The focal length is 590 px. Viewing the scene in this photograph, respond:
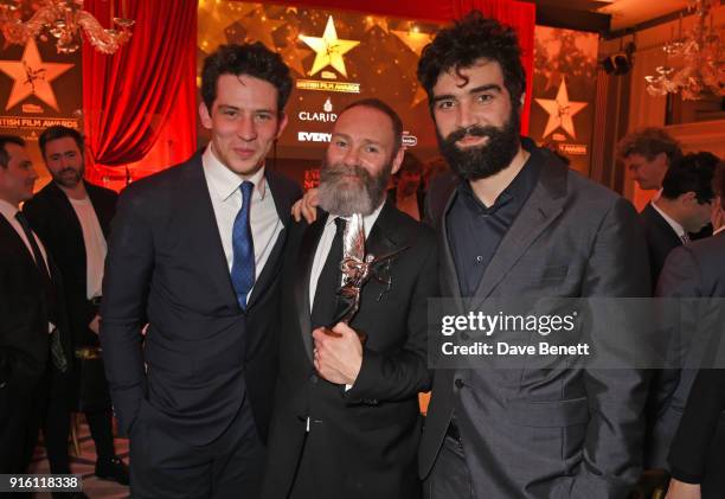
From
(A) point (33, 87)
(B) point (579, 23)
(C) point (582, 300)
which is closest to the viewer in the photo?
(C) point (582, 300)

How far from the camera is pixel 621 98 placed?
12828 mm

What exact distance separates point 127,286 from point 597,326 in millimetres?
1619

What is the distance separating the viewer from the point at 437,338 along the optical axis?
193 cm

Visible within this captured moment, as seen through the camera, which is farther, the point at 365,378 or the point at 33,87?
the point at 33,87

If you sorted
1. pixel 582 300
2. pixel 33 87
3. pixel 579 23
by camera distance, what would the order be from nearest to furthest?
pixel 582 300, pixel 33 87, pixel 579 23

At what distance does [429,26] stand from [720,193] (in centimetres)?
827

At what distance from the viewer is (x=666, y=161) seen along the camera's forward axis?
16.2ft

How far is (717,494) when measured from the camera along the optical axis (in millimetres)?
2129

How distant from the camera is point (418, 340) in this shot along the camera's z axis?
6.77 ft

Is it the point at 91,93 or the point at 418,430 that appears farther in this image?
the point at 91,93

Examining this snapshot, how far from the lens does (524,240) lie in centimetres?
171

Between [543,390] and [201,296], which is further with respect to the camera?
[201,296]

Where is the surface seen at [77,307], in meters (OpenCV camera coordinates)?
(-1.99, 0.41, 4.12)

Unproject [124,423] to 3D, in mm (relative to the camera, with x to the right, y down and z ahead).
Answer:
(-876, 642, 2172)

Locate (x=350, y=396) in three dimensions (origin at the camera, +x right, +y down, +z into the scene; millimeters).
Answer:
(-40, 475, 1902)

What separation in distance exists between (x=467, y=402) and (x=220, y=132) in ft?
4.37

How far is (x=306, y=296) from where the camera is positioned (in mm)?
2023

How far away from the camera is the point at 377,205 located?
2172 mm

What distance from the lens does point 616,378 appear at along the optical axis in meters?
1.63

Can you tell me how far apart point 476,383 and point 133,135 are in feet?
24.3

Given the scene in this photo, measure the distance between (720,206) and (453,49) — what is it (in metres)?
1.53

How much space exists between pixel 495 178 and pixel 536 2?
10.2 metres
